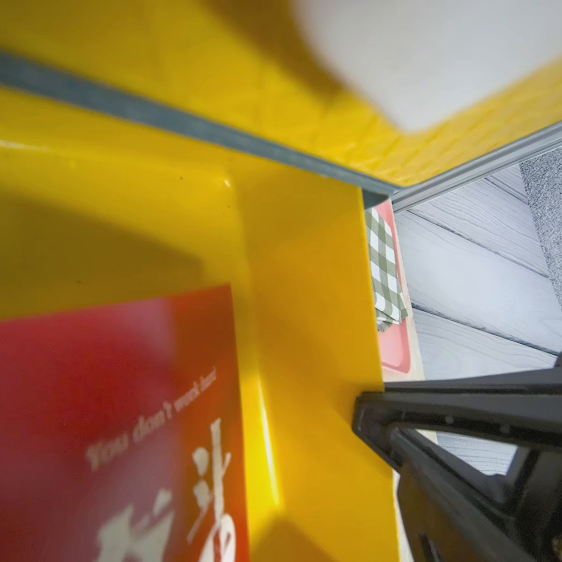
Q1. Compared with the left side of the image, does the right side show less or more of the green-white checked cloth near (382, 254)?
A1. more

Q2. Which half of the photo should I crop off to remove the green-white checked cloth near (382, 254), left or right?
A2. right

